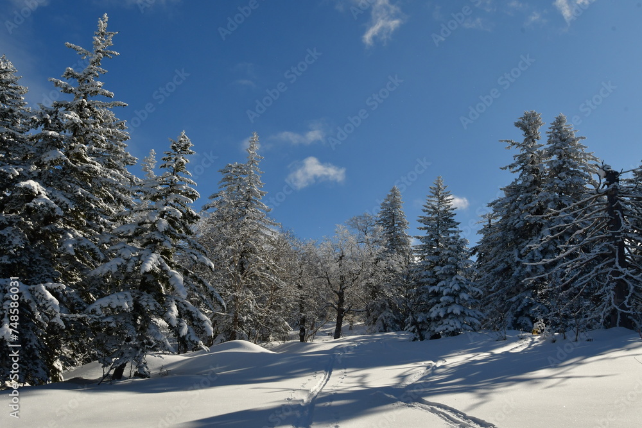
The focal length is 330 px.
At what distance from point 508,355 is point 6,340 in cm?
1523

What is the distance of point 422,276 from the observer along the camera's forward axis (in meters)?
23.2

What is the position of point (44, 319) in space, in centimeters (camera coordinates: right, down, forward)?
(-841, 322, 1019)

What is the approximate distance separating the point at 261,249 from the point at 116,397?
655 inches

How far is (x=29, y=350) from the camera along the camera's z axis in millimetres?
10352

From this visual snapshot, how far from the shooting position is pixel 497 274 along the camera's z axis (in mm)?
22281

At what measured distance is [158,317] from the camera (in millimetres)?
11023

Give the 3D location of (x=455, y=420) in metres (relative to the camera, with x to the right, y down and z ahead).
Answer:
(2.39, 3.68, 5.96)

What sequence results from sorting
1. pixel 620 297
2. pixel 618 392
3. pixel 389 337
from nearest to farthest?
1. pixel 618 392
2. pixel 620 297
3. pixel 389 337

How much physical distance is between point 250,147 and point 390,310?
741 inches

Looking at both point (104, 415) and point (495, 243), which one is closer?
point (104, 415)

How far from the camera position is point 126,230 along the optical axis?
1127 centimetres

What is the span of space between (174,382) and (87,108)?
1065 centimetres

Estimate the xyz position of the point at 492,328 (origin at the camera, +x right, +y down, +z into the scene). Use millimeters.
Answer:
(10784, 7244, 21109)

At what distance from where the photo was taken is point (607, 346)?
9555 mm

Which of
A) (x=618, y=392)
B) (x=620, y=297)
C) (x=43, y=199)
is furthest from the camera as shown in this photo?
(x=620, y=297)

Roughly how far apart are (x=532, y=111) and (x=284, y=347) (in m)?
22.8

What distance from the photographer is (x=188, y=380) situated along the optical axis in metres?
10.6

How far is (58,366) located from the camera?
1166cm

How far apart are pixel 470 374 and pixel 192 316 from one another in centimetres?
892

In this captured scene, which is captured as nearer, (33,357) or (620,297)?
(33,357)

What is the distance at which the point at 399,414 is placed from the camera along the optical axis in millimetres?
6516

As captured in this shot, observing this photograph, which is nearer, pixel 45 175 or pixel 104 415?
pixel 104 415
